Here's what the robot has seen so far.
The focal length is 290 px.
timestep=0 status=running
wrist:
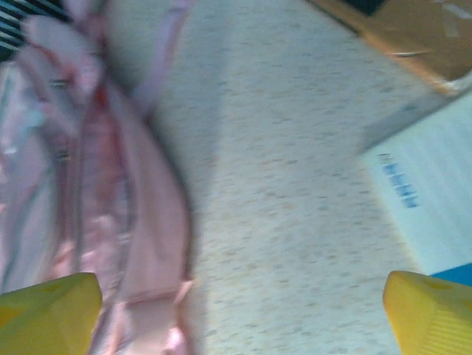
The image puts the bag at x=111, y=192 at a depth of 22.3 centimeters.
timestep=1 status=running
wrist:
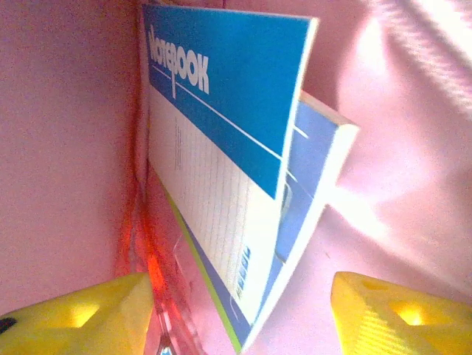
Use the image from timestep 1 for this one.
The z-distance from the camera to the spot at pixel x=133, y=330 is 7.9 centimeters.
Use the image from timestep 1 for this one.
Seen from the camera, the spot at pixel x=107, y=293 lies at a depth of 7.6 centimeters.
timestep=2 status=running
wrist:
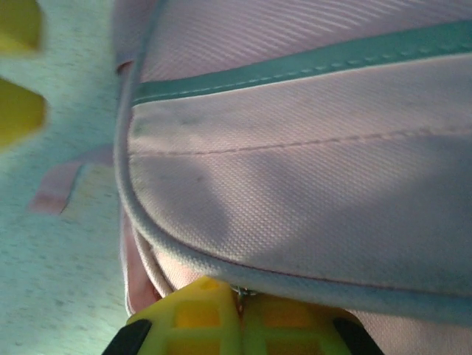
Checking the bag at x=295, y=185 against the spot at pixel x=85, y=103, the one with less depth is the bag at x=295, y=185.
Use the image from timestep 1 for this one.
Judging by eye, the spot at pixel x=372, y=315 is 6.7 centimeters from the camera.
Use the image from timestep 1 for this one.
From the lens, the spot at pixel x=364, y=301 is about 7.1 centimeters away.
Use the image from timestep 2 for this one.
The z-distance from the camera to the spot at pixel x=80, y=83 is 26.0 centimeters.
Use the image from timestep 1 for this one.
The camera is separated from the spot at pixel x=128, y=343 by 7.6 centimeters.
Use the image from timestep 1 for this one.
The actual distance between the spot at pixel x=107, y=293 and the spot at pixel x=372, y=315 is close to 6.7 centimeters.
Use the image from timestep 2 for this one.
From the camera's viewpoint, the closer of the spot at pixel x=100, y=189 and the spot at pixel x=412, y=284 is the spot at pixel x=412, y=284.
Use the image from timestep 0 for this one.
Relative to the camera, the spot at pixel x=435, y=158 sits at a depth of 15.6 centimeters.
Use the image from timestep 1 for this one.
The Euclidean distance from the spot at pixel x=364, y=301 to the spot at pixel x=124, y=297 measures 6.1 centimeters.
